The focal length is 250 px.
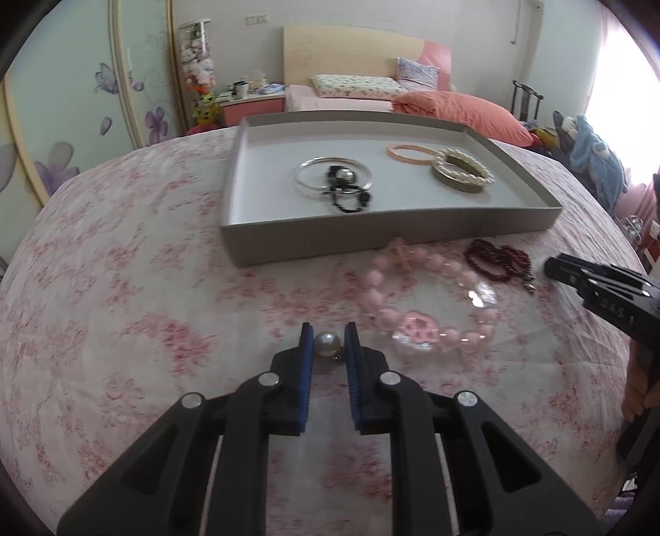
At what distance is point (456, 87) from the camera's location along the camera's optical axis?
182.2cm

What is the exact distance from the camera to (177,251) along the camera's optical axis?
16.2 cm

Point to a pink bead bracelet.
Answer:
[437, 305]

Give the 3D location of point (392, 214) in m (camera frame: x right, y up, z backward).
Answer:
(0.037, 0.032, -0.143)

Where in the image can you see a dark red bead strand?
(497,258)

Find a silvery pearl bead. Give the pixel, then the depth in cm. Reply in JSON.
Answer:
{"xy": [327, 344], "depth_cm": 11.8}

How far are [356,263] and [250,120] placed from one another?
0.746 ft

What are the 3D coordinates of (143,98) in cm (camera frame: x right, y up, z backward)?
(-111.8, 102.6, -94.5)

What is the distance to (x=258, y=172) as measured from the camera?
0.741ft

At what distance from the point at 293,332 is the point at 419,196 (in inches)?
6.50

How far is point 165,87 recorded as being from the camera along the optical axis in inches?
46.74

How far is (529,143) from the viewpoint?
3.135 feet

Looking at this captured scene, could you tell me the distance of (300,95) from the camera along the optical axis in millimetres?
1427

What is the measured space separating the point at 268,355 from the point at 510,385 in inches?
5.55

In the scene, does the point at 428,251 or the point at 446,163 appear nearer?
the point at 428,251

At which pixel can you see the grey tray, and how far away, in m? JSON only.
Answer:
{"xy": [371, 235], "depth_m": 0.155}

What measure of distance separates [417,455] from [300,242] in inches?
4.93

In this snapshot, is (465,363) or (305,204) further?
(305,204)

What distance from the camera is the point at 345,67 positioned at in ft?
5.104

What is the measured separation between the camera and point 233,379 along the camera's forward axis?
112 millimetres
